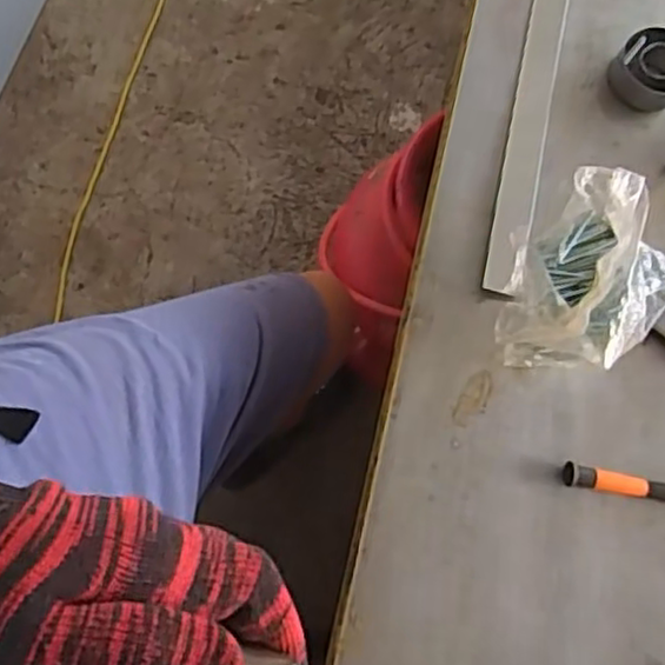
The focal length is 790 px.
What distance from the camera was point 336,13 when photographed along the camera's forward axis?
1438 mm

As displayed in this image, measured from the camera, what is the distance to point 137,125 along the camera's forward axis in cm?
135.2

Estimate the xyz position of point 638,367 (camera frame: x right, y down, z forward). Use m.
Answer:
(0.200, 0.020, 0.533)

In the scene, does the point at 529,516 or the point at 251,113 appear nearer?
the point at 529,516

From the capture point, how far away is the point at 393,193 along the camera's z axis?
788mm

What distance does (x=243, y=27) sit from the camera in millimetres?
1399

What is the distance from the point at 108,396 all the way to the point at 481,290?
10.07 inches

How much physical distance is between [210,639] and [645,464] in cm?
35.8

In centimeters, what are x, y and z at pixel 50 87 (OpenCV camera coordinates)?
(-50.4, -43.8, 134.5)

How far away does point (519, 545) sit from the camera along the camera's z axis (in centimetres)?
50.7

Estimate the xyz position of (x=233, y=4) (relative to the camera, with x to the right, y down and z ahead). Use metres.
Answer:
(-0.185, -0.617, 1.407)

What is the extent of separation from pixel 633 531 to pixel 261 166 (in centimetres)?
97.9

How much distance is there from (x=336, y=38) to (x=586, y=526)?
1132 millimetres

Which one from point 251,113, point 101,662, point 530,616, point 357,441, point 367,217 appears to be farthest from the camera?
point 251,113

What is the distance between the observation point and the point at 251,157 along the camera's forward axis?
135.3 centimetres

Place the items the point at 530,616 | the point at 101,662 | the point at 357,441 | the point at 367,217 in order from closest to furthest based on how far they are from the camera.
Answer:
the point at 101,662
the point at 530,616
the point at 367,217
the point at 357,441

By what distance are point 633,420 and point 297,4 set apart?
1.150m

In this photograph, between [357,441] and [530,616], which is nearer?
[530,616]

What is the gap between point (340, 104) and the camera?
1.395 m

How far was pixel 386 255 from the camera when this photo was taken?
905 mm

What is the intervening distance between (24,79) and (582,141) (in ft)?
3.638

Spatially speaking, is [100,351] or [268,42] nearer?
[100,351]

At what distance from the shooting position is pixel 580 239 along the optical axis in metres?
0.538
